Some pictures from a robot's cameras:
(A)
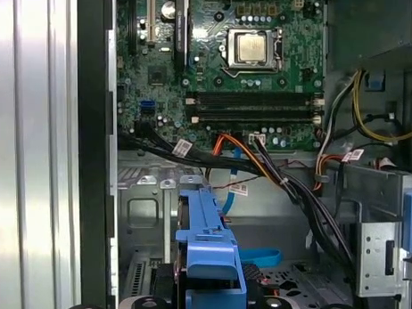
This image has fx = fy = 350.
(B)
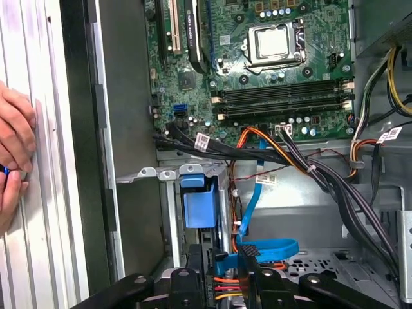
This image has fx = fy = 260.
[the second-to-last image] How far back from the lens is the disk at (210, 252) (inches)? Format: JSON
{"value_in": 5.0}

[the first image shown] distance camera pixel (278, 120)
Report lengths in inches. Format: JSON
{"value_in": 16.5}

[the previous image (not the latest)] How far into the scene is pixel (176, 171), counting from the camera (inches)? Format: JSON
{"value_in": 14.1}

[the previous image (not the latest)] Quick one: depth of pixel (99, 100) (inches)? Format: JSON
{"value_in": 9.7}

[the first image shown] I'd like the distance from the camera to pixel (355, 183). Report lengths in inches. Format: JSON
{"value_in": 14.1}

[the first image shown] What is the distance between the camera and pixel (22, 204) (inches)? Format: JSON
{"value_in": 16.3}

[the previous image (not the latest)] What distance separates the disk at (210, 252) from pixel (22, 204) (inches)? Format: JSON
{"value_in": 14.3}

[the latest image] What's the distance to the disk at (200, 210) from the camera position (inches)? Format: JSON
{"value_in": 7.4}

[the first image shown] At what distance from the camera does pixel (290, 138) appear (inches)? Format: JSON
{"value_in": 16.8}

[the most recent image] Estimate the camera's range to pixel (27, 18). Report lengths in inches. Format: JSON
{"value_in": 15.1}

